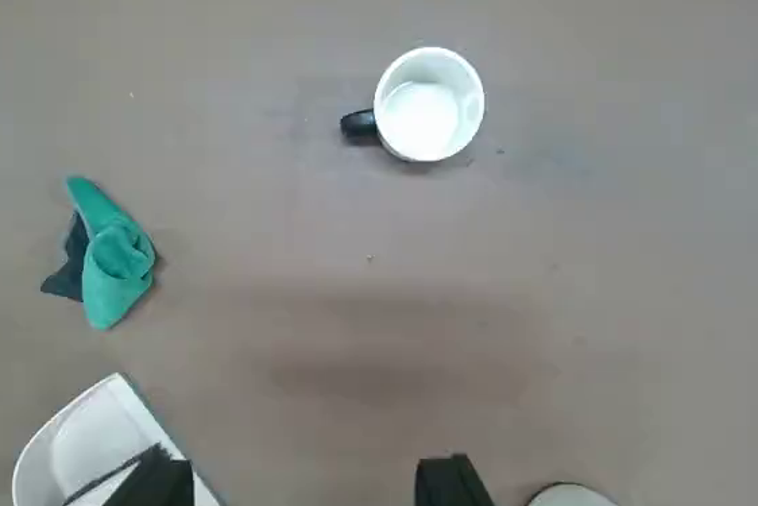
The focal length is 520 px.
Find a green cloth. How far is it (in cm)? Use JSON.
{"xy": [119, 253], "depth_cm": 53.2}
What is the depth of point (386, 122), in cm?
50.6
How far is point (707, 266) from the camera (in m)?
0.557
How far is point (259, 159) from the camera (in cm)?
54.2
